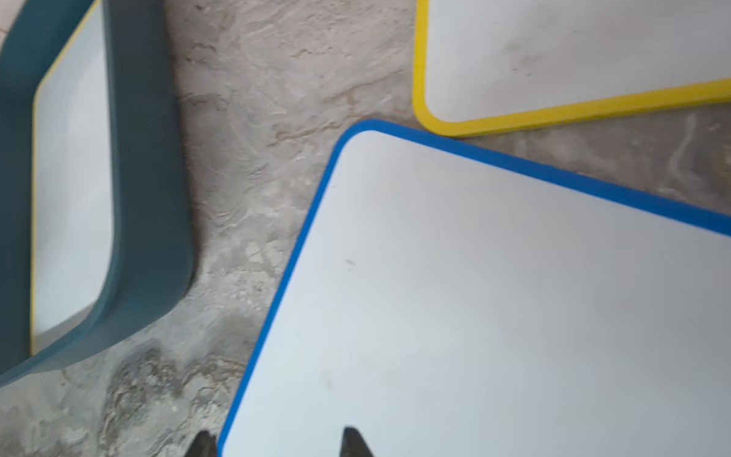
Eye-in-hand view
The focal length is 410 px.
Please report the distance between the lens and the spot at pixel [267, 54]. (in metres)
0.270 m, roughly.
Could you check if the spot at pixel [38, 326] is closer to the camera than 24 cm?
No
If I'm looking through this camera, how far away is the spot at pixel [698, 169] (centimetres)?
Depth: 16.0 cm.
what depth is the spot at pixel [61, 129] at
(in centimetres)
The camera is 37.9 cm from the spot at pixel [61, 129].
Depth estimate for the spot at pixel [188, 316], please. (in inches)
Approximately 10.8 in.
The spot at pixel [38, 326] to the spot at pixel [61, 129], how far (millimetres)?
~193 mm
